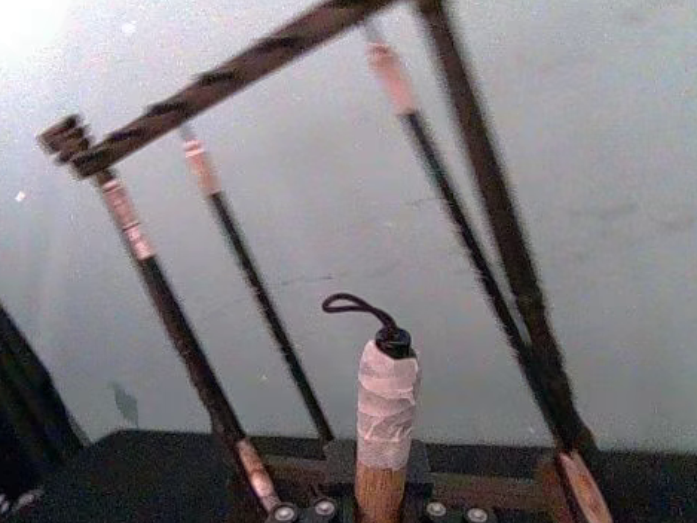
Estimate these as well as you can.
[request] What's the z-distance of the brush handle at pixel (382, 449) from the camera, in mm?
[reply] about 132 mm
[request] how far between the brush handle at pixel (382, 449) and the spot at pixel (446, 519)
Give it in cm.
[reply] about 2.1 cm
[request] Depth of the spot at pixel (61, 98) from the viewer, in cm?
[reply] about 62.1 cm
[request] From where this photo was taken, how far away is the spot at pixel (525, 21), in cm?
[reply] about 34.4 cm
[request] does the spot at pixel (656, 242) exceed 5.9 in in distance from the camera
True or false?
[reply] true
